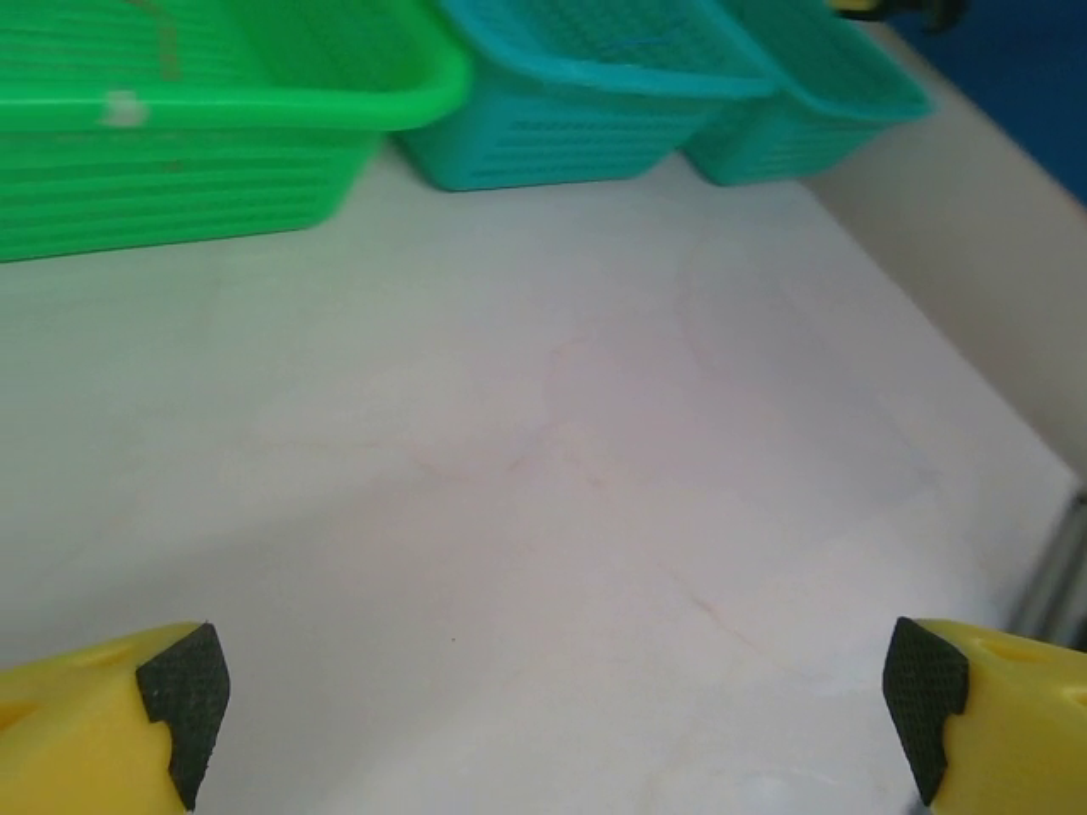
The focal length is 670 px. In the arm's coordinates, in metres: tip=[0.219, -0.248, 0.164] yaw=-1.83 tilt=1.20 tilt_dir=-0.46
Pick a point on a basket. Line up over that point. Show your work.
Basket: at (163, 119)
Spot straight below the gripper: below the image
Gap right in the image ≈ -0.102 m
Gap up in the image ≈ 0.155 m
Image right, in the arm's axes = (cos(yaw), sin(yaw)) = (cos(-1.83), sin(-1.83)) = (-0.256, -0.967)
Image up, in the arm's axes = (-sin(yaw), cos(yaw)) = (0.967, -0.256)
Move = gap right × image right + gap up × image up = -0.102 × (-0.256, -0.967) + 0.155 × (0.967, -0.256) = (0.176, 0.059) m
Goal = tip + move = (0.219, -0.248) + (0.176, 0.059) = (0.395, -0.189) m
Distance to move = √(0.176² + 0.059²) = 0.186 m
Lined up already (within 0.02 m)? 0.186 ≥ 0.02, so no
